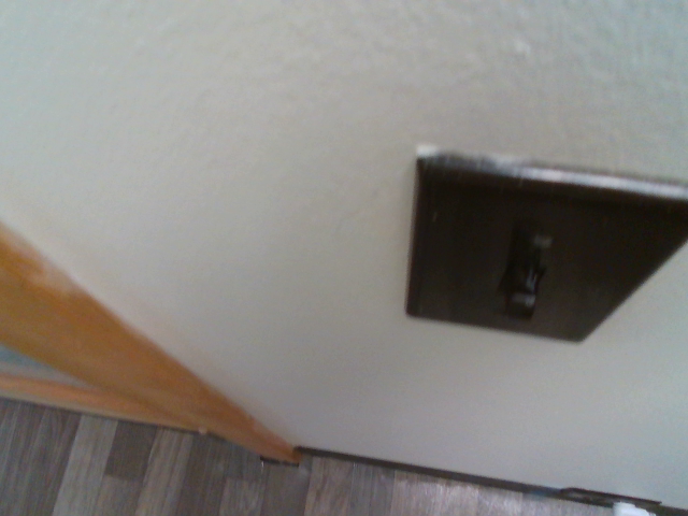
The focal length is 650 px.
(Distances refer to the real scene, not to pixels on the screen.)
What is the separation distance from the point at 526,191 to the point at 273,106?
0.06 metres

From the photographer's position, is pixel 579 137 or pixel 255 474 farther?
pixel 255 474

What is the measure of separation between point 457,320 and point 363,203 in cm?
7.6

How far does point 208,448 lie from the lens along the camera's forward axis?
1236 millimetres

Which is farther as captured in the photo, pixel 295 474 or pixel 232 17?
pixel 295 474

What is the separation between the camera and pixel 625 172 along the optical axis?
131 mm

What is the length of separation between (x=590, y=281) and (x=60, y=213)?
6.20 inches

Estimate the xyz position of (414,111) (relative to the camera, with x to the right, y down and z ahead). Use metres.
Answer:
(0.013, -0.027, 0.125)

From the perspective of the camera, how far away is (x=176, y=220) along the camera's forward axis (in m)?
0.20

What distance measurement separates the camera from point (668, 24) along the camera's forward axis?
0.317 feet

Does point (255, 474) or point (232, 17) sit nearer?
point (232, 17)

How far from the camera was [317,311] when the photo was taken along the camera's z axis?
0.26m

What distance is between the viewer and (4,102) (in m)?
0.15

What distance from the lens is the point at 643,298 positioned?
0.629ft

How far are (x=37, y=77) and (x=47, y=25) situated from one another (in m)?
0.02

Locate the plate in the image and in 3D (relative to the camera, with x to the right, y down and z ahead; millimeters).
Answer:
[461, 247], at (30, -1, 167)

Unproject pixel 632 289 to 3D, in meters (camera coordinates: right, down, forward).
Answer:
(0.076, 0.010, 0.175)

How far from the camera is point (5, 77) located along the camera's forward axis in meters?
0.14
